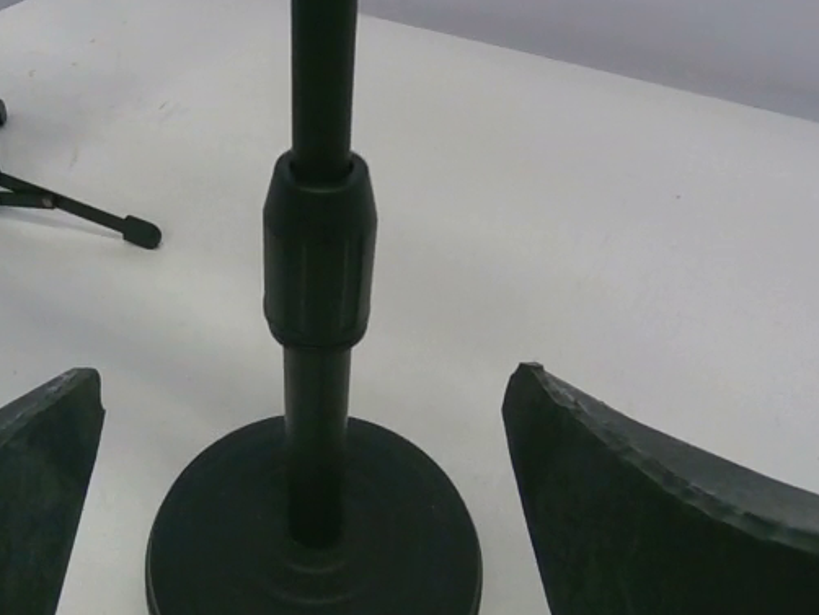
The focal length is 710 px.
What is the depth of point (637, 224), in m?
0.42
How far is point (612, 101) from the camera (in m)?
0.53
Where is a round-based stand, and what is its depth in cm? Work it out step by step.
Pixel: (273, 609)
Opposite edges: (149, 549), (478, 549)
Size in the image = 478 − 149 = 329 px
Real size ≈ 12.2 cm
Distance from the camera = focal length × real size / size in the image = 710 × 12.2 / 329 = 26.3 cm
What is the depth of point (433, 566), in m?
0.25
